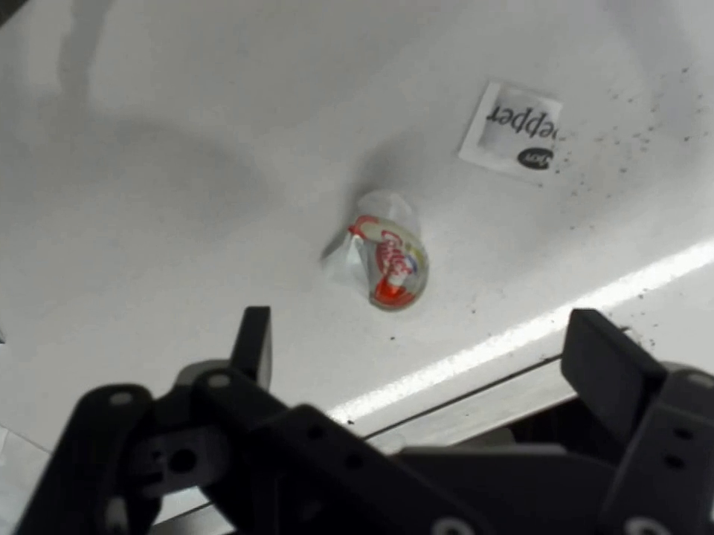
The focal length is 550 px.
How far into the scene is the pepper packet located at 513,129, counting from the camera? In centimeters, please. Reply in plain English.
Its depth is about 18.0 centimetres.

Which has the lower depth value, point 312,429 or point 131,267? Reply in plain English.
Point 312,429, by the look of it.

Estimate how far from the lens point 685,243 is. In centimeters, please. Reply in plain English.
Roughly 18.7 centimetres.

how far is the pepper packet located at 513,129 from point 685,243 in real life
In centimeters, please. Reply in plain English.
Straight line: 6.8 centimetres.

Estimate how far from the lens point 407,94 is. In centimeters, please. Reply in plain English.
It's about 18.0 centimetres away.

